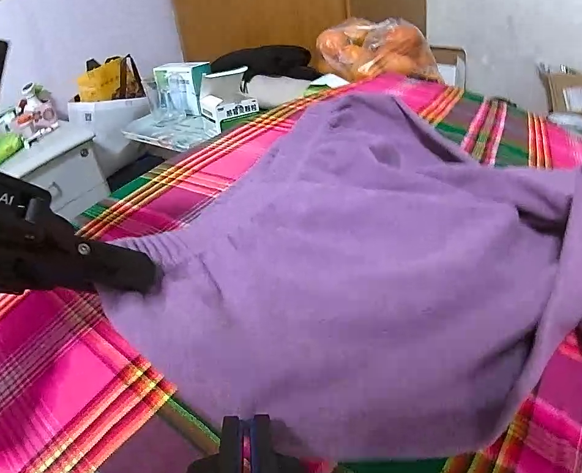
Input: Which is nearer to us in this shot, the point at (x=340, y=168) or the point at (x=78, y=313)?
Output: The point at (x=78, y=313)
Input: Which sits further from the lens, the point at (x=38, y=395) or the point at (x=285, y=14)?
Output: The point at (x=285, y=14)
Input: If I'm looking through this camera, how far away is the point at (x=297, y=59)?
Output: About 84.9 centimetres
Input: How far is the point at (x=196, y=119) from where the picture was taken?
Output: About 80.1 centimetres
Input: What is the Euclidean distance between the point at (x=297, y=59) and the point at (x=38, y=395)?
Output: About 88.1 centimetres
